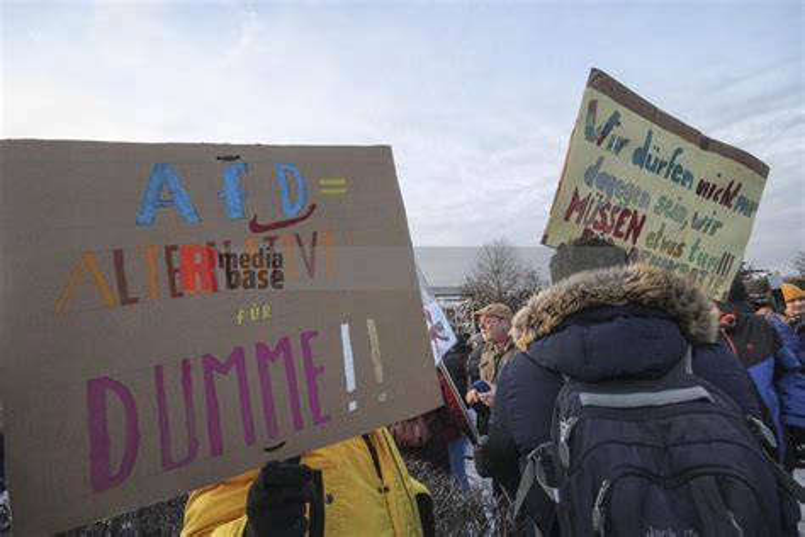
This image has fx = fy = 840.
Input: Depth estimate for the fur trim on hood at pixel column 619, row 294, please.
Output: About 147.7 cm.
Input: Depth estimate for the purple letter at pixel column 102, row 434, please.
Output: About 117.3 cm.
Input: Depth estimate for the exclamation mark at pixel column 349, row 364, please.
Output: About 136.5 cm.
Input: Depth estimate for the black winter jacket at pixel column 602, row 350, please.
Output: About 140.9 cm.
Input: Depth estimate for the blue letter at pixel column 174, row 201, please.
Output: About 126.8 cm.
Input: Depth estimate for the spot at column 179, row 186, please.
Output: About 127.5 cm.
